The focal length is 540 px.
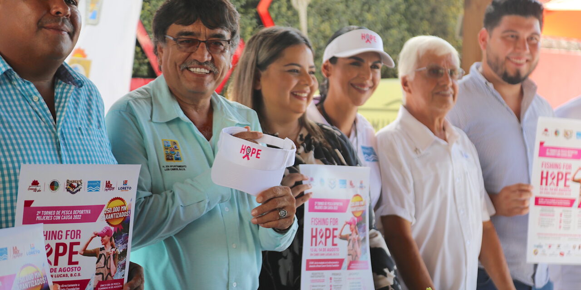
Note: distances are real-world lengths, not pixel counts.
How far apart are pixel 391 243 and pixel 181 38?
4.81 ft

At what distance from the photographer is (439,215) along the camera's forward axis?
9.18 feet

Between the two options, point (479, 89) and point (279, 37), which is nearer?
point (279, 37)

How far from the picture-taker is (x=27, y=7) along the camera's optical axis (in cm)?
146

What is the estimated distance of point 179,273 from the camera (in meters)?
1.79

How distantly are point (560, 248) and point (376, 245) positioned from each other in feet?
4.35

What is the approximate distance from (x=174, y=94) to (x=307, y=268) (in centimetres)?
89

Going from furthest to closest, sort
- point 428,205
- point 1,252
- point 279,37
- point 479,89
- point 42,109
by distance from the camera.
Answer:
point 479,89 > point 428,205 > point 279,37 > point 42,109 > point 1,252

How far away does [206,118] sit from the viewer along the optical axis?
6.58ft

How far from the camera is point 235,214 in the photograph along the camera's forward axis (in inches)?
73.2

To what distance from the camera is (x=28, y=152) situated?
1.41 meters

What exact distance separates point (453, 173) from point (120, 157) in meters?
1.80

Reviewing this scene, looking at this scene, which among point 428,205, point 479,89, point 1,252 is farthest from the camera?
point 479,89

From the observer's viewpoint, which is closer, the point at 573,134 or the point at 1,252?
the point at 1,252

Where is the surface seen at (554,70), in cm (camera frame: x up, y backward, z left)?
(52, -377, -183)

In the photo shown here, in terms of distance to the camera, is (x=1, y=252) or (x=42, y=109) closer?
(x=1, y=252)

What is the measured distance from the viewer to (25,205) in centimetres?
133

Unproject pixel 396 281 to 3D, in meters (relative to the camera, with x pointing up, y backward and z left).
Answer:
(-0.62, -2.45, -0.48)

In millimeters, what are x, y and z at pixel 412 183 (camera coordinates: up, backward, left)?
(-194, -2752, -620)

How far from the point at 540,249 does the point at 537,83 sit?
3.94ft

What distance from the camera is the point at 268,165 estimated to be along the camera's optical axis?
5.42ft

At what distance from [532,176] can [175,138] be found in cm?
218

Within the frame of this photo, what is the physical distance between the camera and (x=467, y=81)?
11.1 ft
